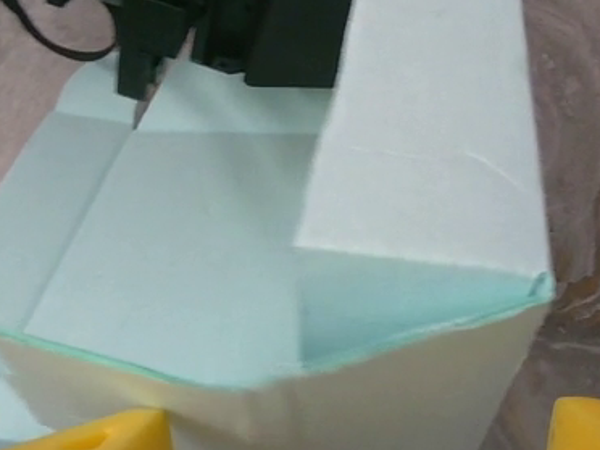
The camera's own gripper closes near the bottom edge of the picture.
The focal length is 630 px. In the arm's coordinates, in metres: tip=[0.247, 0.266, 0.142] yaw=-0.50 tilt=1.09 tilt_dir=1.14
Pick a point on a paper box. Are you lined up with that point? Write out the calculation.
Paper box: at (308, 273)
Going straight down, the gripper lands at: (359, 432)
Gap right in the image: about -0.006 m
Gap up in the image: about 0.021 m
Image right, in the arm's axes = (cos(yaw), sin(yaw)) = (cos(-0.50), sin(-0.50)) = (0.878, -0.479)
Image up, in the arm's axes = (-sin(yaw), cos(yaw)) = (0.479, 0.878)
Move = gap right * image right + gap up * image up = -0.006 * (0.878, -0.479) + 0.021 * (0.479, 0.878) = (0.005, 0.021) m
New position = tip + move = (0.247, 0.266) + (0.005, 0.021) = (0.252, 0.287) m
Distance to move = sqrt(0.005^2 + 0.021^2) = 0.022 m
Lined up (within 0.02 m)? 0.022 >= 0.02, so no
